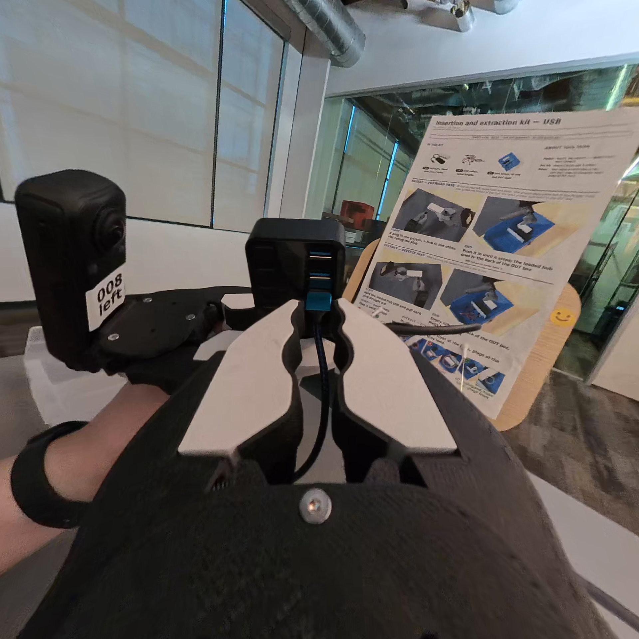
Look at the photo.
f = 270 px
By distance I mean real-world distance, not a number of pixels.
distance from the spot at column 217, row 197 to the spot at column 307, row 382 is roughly 3.0 metres
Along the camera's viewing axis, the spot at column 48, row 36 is 1.8 metres out.
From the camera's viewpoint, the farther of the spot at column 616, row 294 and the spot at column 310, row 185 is the spot at column 616, row 294.
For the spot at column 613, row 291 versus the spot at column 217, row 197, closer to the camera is the spot at column 217, row 197.
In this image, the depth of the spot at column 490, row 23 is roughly 2.1 metres.
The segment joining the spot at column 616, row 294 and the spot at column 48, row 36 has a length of 7.3 metres.
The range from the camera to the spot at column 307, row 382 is 0.6 metres.
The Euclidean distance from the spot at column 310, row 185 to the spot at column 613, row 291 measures 5.2 metres.
